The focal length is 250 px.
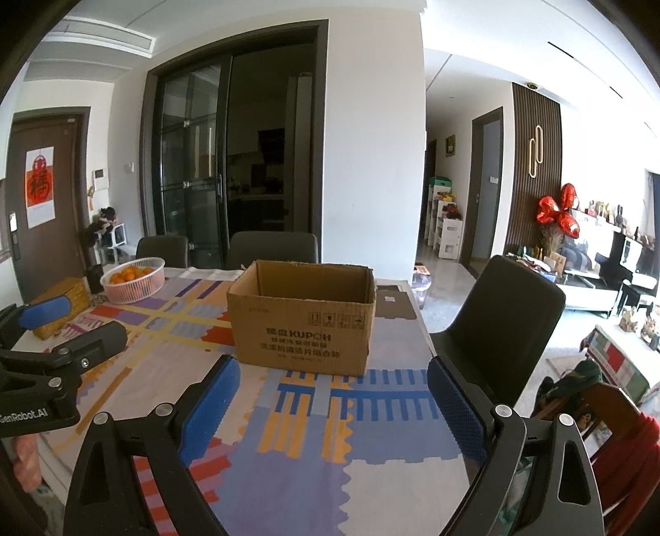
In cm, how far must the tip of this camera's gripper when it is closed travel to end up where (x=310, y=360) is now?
29.5

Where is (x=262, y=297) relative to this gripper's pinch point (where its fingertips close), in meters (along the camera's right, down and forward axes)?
(-0.105, -0.016, 0.234)

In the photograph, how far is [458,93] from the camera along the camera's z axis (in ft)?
7.343

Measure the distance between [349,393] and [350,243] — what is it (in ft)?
4.082

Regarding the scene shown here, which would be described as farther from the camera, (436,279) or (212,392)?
(436,279)

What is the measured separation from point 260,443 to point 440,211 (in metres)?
3.888

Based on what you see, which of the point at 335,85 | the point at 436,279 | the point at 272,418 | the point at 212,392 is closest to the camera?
the point at 212,392

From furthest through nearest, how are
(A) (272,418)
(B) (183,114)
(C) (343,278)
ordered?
(B) (183,114), (C) (343,278), (A) (272,418)

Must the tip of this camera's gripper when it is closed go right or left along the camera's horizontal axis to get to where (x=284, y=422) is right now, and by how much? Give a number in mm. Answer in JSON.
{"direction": "left", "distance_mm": 72}

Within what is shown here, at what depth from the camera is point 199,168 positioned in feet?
5.143

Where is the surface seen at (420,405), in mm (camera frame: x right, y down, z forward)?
(137, 192, 353)

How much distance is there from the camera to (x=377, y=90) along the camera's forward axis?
3.776ft

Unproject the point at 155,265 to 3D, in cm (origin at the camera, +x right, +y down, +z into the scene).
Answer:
(-64.3, -6.6, 75.3)

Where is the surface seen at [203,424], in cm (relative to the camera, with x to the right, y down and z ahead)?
(-4.6, 5.0, 7.2)

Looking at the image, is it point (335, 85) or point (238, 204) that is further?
point (238, 204)

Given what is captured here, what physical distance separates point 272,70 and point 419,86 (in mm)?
1127

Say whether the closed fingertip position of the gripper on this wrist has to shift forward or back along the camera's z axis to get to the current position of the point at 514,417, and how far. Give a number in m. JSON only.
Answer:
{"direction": "back", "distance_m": 0.067}

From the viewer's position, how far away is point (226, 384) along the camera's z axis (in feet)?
0.311

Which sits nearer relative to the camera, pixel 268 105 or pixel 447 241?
pixel 268 105

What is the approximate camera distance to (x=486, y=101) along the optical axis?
2.056 m

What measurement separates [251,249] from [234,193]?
7.452 ft

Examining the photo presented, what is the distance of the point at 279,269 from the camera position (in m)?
0.497

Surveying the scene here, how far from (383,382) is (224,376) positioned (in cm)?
36.0

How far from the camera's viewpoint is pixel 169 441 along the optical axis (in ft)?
0.176

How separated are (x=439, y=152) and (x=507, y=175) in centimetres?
261.0

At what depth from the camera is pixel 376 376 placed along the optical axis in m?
0.418

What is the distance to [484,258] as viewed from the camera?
3140mm
